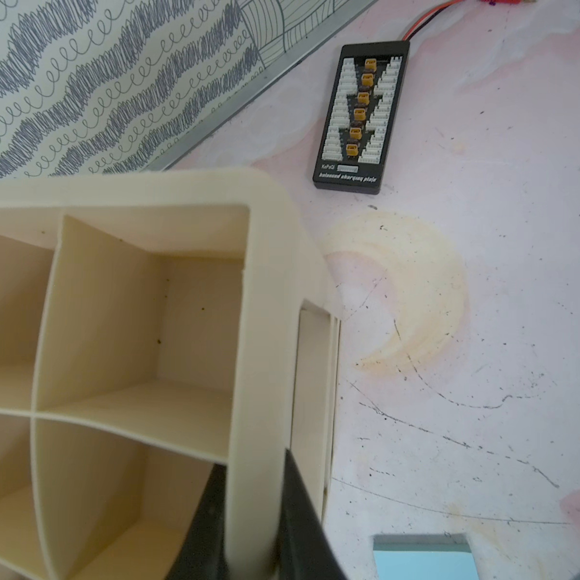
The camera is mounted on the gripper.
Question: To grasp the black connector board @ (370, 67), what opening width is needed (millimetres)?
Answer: It's about 67 millimetres across.

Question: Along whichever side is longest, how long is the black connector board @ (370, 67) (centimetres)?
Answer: My estimate is 14.7 centimetres.

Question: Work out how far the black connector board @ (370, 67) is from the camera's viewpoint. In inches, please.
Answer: It's roughly 13.1 inches from the lens.

